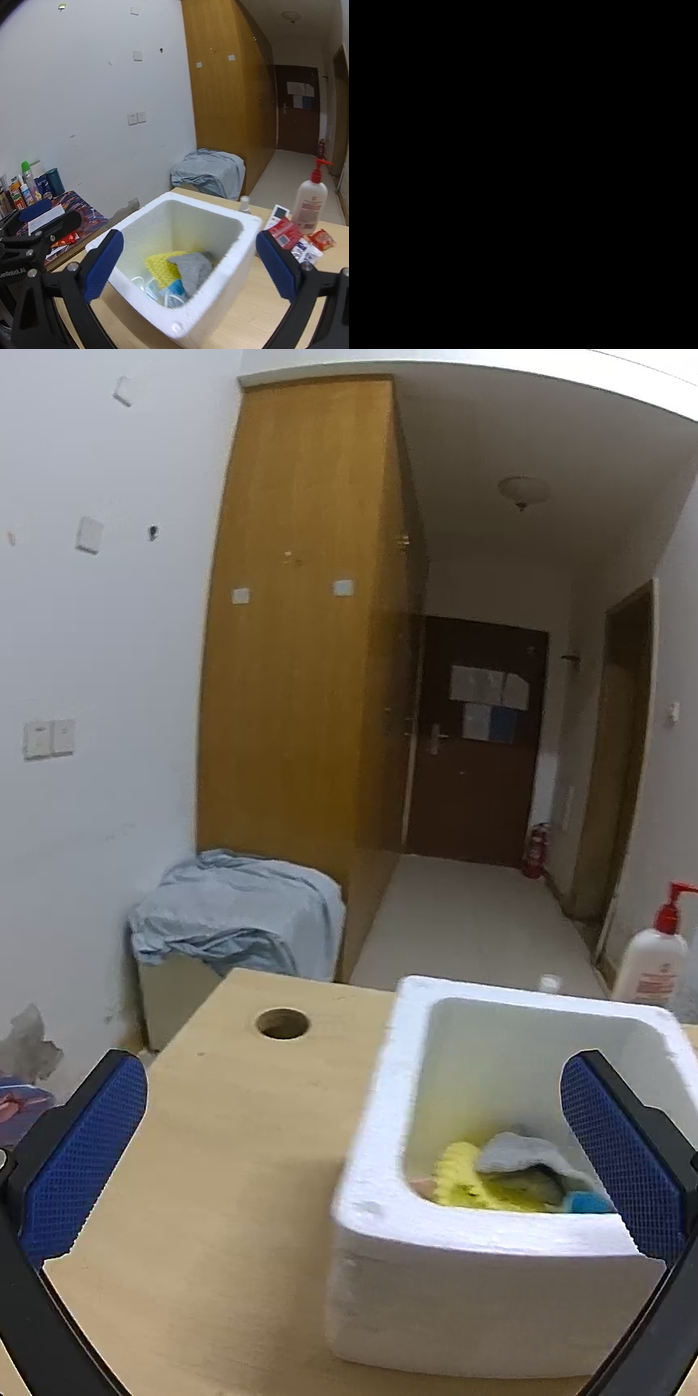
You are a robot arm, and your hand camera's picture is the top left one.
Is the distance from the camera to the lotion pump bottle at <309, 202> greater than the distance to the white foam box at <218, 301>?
Yep.

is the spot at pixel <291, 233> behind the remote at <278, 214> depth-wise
Nope.

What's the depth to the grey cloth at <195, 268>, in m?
0.210 m.

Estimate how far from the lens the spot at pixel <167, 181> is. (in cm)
160.1 cm.

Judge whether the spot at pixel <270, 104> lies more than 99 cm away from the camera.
Yep.

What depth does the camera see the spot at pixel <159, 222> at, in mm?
278 mm.

